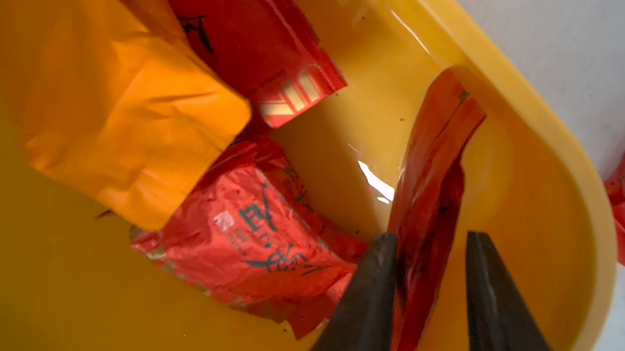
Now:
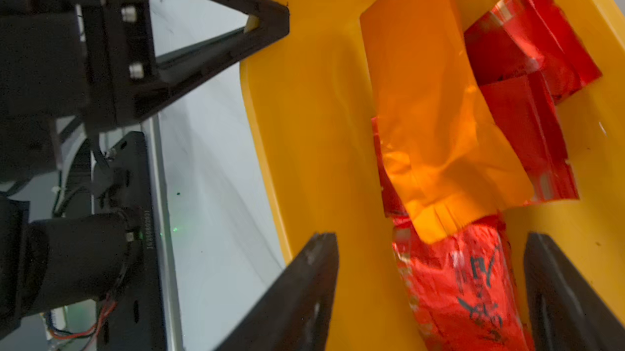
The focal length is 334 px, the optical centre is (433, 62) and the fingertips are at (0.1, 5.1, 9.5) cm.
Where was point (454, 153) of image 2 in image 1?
[115, 101]
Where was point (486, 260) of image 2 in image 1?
[260, 204]
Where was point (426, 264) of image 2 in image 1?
[189, 246]
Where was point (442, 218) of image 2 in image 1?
[157, 193]
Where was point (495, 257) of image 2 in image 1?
[267, 196]
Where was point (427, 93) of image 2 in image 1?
[54, 26]
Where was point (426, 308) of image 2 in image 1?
[220, 287]
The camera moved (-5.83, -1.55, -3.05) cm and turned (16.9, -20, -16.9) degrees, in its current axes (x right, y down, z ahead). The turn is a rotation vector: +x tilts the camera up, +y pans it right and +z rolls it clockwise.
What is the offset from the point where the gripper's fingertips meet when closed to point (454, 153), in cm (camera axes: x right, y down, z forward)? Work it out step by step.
Match in image 1: (115, 101)
Lens distortion: small
Corrected for the turn = (115, 101) rotated by (-16.9, 20, 16.9) degrees = (269, 121)
Parallax in x = 269 - 454 = -185 px
Pixels from centre = 269 - 433 = -164 px
Depth = (focal length · move right - pixels from centre · move ahead) / parallax = (334 · (-5.83) - (-164) · (-3.05)) / (-185) = (-1947.22 - 500.2) / (-185) = -2447.42 / (-185) = 13.2 cm
Right of the camera ≈ 0.9 cm
Down from the camera ≈ 3.4 cm
From the fingertips = (right, down, depth) - fingertips = (0.9, 3.4, 13.2) - (0.1, 5.1, 9.5) = (0.8, -1.7, 3.7) cm
Between the fingers? no
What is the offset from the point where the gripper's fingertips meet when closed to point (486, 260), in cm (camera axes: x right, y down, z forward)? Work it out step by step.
Match in image 1: (260, 204)
Lens distortion: small
Corrected for the turn = (260, 204) rotated by (-16.9, 20, 16.9) degrees = (327, 264)
Parallax in x = 327 - 486 = -159 px
Pixels from centre = 327 - 433 = -106 px
Depth = (focal length · move right - pixels from centre · move ahead) / parallax = (334 · (-5.83) - (-106) · (-3.05)) / (-159) = (-1947.22 - 323.3) / (-159) = -2270.52 / (-159) = 14.3 cm
Right of the camera ≈ 2.3 cm
Down from the camera ≈ 7.9 cm
From the fingertips = (right, down, depth) - fingertips = (2.3, 7.9, 14.3) - (0.1, 5.1, 9.5) = (2.2, 2.8, 4.8) cm
Between the fingers? no
